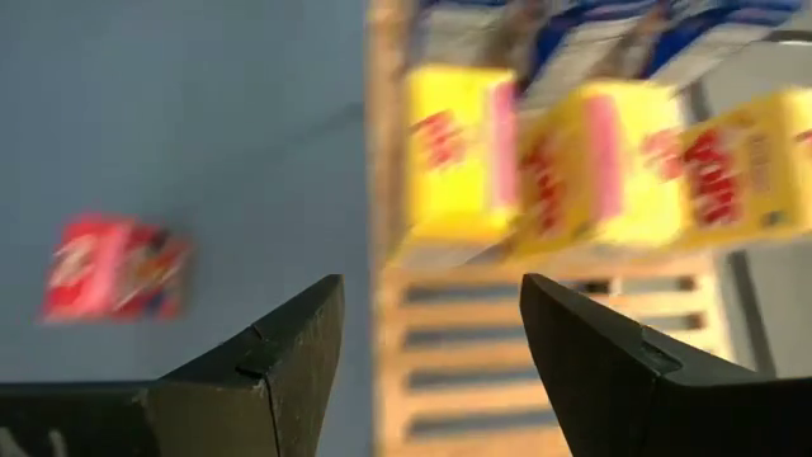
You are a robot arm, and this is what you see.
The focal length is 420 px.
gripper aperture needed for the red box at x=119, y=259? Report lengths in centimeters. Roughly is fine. Around 8 centimeters
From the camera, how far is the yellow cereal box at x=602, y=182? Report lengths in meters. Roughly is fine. Around 0.17 meters
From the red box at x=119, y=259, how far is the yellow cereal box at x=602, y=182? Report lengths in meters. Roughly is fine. Around 0.32 meters
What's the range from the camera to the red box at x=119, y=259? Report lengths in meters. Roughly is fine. Around 0.30 meters
